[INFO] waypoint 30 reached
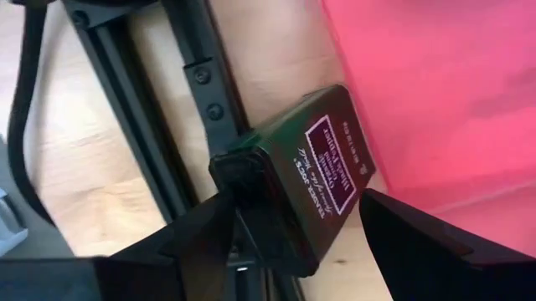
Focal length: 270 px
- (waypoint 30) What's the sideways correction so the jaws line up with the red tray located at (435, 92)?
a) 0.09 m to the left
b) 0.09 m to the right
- b
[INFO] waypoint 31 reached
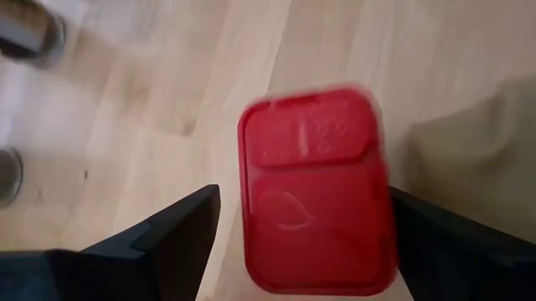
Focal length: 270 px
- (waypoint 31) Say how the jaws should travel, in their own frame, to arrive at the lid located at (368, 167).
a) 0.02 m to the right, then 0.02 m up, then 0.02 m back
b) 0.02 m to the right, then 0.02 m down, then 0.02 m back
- a
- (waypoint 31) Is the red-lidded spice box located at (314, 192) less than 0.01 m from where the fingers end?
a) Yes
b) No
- b
